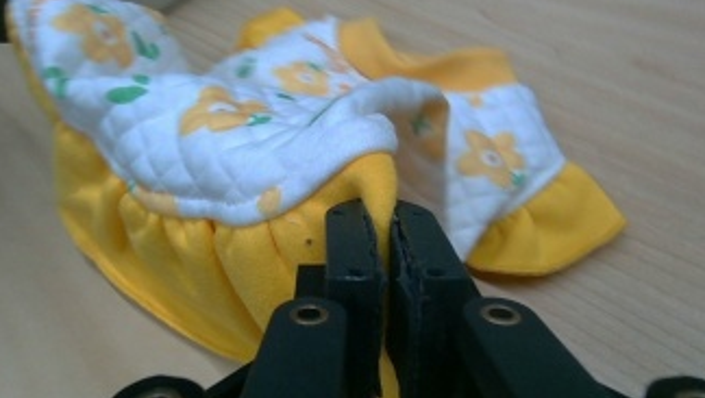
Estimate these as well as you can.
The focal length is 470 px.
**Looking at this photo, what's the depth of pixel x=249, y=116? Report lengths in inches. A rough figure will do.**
6 in

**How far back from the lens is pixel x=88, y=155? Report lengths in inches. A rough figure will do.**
7 in

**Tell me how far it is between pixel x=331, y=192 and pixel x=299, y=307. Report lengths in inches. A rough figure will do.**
2 in

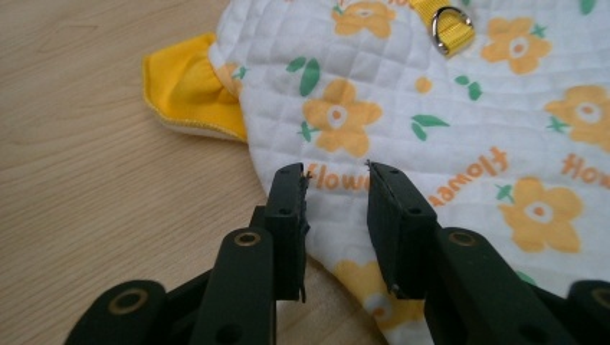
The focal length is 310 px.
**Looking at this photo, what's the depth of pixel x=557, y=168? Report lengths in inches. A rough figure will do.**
4 in

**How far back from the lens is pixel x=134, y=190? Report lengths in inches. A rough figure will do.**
5 in

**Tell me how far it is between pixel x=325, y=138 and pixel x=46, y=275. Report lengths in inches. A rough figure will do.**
4 in

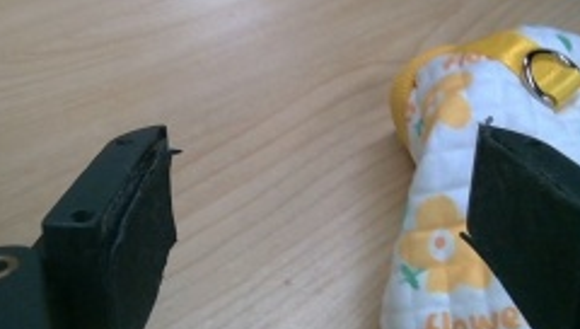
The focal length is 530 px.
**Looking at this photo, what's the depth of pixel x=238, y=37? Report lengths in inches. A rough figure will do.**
11 in

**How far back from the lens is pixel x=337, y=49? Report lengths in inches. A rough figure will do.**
11 in

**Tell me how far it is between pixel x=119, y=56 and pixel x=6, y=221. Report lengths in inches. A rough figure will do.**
4 in

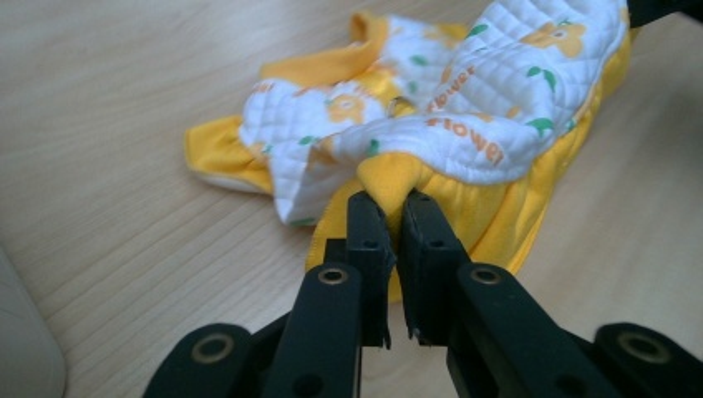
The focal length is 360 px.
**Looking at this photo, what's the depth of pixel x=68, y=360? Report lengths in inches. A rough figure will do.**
6 in

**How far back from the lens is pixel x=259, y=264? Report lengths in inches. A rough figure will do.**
8 in

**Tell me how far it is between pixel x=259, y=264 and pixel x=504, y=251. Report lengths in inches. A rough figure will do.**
5 in

